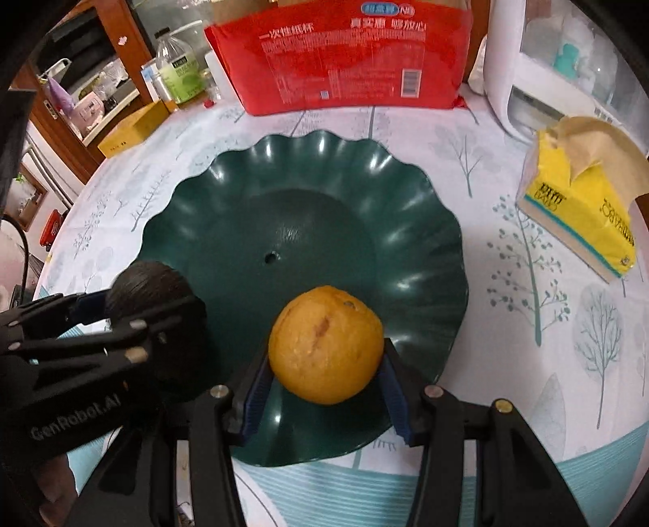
The camera depth at pixel <263, 191> is 0.191 metres.
The camera depth at pixel <345, 146> is 0.179 metres.
The camera depth at pixel <145, 244> is 0.167 metres.
The camera depth at pixel <169, 182> is 0.239 metres.
The camera depth at pixel <459, 432> is 0.054 metres.
The camera depth at pixel <487, 366> is 0.121 metres.
The camera sees pixel <171, 106> at a depth of 0.348 metres.
